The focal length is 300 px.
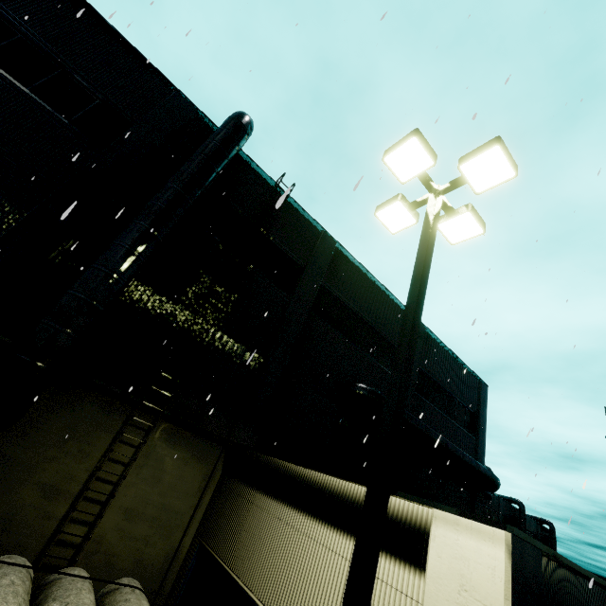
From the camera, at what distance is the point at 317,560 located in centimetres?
541

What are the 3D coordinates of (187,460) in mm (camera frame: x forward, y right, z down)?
(9086, -3450, 4728)

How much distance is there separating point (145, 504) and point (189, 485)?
3.92 feet

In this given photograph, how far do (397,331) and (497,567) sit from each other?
45.1 ft

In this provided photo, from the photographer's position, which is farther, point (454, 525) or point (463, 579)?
point (454, 525)

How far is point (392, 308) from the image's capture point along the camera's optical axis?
1706 cm

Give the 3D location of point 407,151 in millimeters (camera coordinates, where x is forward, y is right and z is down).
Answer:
(5172, 1786, -2578)

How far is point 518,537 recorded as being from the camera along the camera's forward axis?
367 centimetres

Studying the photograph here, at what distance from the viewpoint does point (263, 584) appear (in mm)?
5949

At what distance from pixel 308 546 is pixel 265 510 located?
1.69 metres

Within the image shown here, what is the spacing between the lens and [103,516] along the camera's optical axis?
25.1 feet

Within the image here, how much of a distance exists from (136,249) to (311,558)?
26.4 feet

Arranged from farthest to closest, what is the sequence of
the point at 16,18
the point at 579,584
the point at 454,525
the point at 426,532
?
1. the point at 16,18
2. the point at 579,584
3. the point at 426,532
4. the point at 454,525

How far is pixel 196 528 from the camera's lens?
28.4 feet

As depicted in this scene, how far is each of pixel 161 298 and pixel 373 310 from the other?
10.4 metres

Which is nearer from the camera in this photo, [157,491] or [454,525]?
[454,525]

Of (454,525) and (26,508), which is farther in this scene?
(26,508)

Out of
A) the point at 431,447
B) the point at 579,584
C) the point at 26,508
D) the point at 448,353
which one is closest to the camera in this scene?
the point at 579,584

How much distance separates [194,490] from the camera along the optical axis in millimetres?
9016

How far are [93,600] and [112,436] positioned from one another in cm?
355

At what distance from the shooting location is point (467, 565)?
3.70 metres

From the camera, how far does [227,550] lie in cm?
723

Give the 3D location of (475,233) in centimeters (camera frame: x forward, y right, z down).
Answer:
(599, 342, -138)
